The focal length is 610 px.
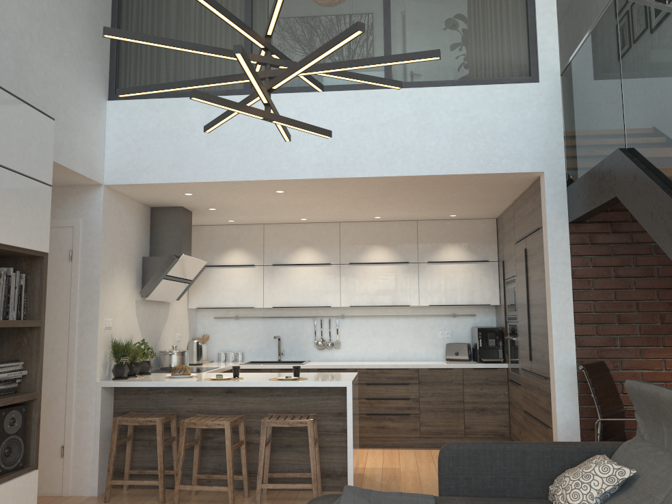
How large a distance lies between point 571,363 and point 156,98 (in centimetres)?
380

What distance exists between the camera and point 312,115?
15.7 ft

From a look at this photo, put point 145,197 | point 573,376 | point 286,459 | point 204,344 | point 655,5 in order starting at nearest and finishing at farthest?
point 655,5 < point 573,376 < point 286,459 < point 145,197 < point 204,344

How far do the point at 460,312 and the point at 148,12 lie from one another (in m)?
4.39

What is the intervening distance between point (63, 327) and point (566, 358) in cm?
383

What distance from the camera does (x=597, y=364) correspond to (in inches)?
165

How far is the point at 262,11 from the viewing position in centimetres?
497

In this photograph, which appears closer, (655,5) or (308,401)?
(655,5)

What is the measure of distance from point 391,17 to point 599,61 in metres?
1.72

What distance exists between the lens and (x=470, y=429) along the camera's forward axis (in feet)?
20.2

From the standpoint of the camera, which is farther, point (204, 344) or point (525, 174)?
point (204, 344)

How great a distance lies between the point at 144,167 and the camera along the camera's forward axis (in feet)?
15.9

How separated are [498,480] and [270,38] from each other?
2.40 meters

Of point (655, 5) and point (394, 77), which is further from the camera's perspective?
point (394, 77)

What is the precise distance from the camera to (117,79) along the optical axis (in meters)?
5.02

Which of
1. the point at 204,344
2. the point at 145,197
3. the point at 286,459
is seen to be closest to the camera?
the point at 286,459

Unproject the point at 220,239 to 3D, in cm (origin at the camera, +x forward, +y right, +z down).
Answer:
(688, -131, -15)

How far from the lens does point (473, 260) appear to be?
21.6ft

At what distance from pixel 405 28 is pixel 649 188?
2.52 meters

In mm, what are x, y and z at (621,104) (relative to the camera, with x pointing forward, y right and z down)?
(3546, 1677, -863)

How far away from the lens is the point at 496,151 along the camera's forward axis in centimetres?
461

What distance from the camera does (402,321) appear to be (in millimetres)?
6906

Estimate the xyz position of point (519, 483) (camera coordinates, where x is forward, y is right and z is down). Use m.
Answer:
(3.10, 0.94, 1.18)
